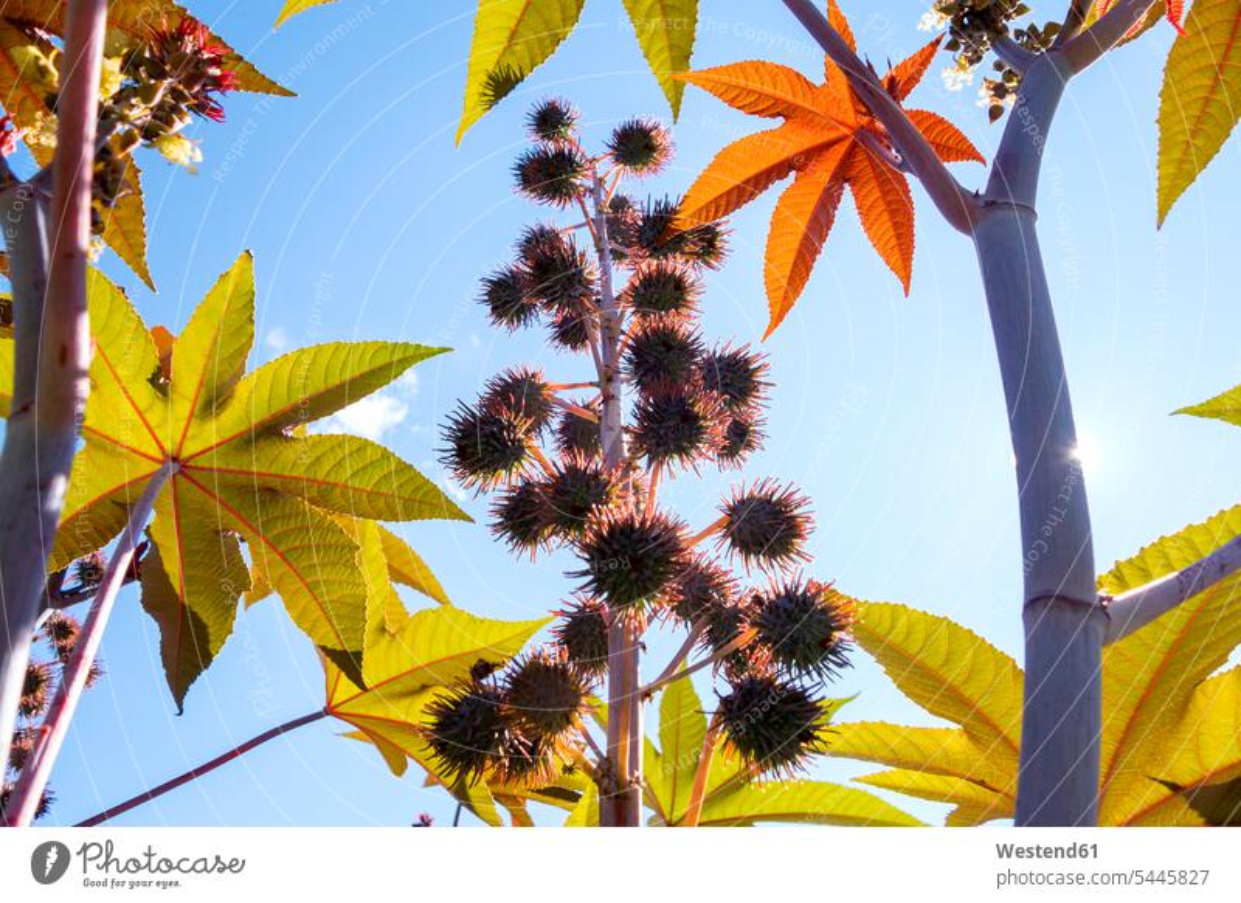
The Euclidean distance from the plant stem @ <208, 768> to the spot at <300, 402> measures 152 mm.
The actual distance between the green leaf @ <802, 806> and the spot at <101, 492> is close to 364 mm.
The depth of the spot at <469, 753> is 455 mm.
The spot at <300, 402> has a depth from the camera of 446 mm.
